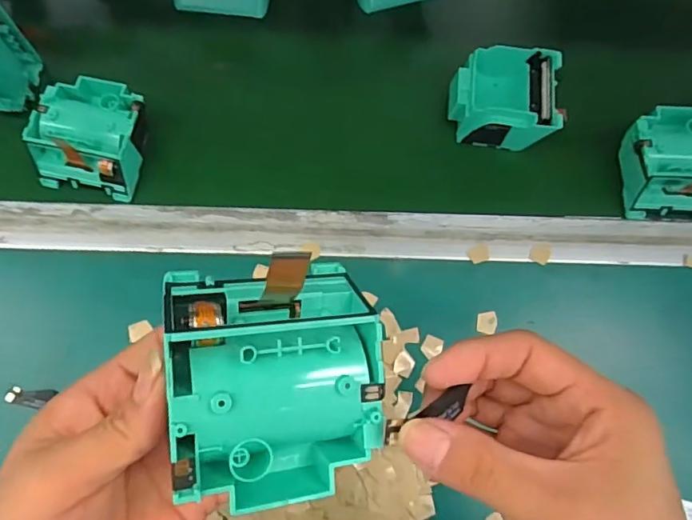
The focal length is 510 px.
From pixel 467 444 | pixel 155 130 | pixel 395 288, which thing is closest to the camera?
pixel 467 444

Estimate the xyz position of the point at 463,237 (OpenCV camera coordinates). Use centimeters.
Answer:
(9.1, -1.8, 39.9)

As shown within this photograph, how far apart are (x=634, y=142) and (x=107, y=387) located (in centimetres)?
39.7

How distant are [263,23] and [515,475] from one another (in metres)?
0.433

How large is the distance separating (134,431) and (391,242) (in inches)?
10.01

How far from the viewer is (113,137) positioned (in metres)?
0.380

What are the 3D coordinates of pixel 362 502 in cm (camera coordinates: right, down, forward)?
(1.1, 15.7, 33.2)

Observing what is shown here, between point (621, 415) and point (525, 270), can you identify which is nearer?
point (621, 415)

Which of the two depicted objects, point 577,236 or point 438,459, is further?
point 577,236

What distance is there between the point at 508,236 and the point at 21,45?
0.416 metres

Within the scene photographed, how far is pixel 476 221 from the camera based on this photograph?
40.4cm

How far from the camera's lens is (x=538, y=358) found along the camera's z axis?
0.189 m

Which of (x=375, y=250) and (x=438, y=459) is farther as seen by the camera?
(x=375, y=250)

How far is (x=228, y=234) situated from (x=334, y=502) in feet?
0.664

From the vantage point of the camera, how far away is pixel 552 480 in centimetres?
16.8

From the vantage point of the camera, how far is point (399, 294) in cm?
37.9

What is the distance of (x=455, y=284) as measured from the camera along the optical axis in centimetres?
38.8

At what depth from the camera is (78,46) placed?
17.74 inches

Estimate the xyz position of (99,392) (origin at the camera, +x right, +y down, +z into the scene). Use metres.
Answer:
(-0.092, 0.050, 0.193)

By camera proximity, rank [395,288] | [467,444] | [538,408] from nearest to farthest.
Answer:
1. [467,444]
2. [538,408]
3. [395,288]

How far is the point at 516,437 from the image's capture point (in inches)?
8.26

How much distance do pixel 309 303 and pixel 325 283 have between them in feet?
0.040

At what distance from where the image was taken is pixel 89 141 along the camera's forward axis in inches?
15.00
